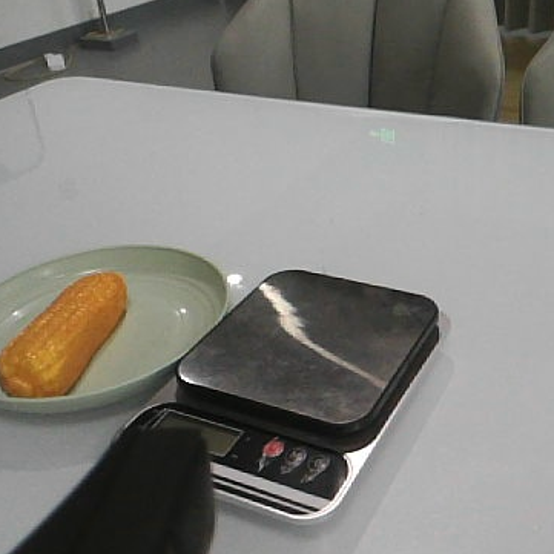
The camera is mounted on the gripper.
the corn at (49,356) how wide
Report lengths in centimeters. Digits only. 4.4
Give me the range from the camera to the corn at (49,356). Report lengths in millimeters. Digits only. 489
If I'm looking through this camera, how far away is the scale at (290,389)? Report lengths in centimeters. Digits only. 45.1
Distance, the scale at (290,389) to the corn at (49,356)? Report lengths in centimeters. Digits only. 16.4
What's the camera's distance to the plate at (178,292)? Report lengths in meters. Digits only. 0.603
